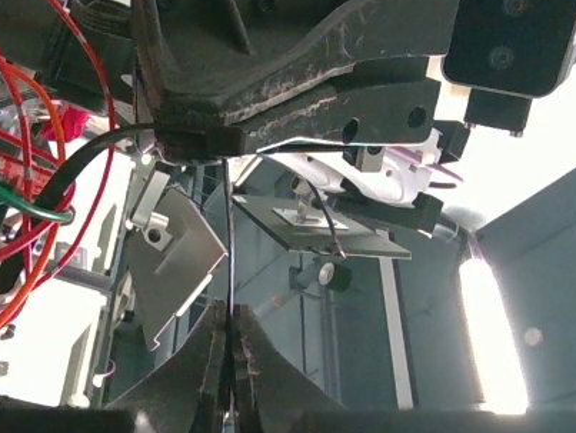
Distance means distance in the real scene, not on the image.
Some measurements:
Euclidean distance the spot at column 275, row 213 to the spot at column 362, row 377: 95.4 in
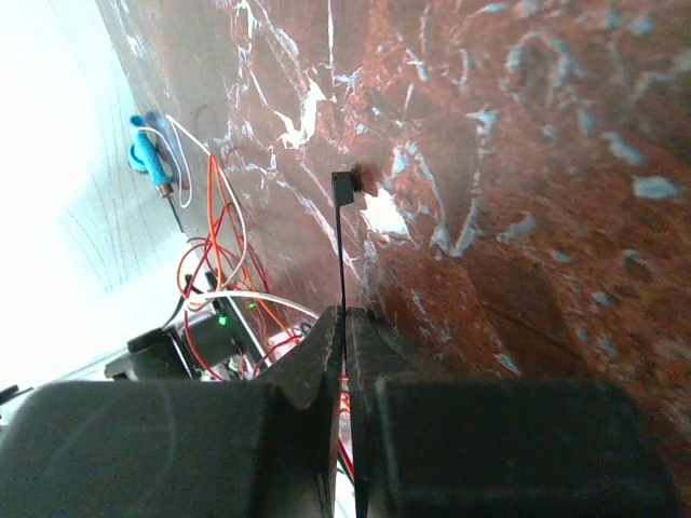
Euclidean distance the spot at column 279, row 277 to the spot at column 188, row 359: 13.4 in
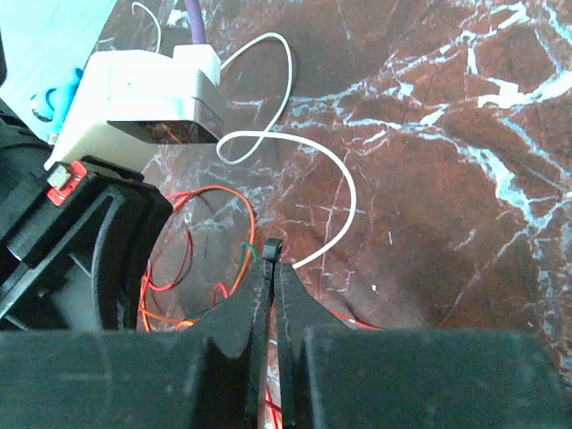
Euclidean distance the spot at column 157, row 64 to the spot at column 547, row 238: 6.4 in
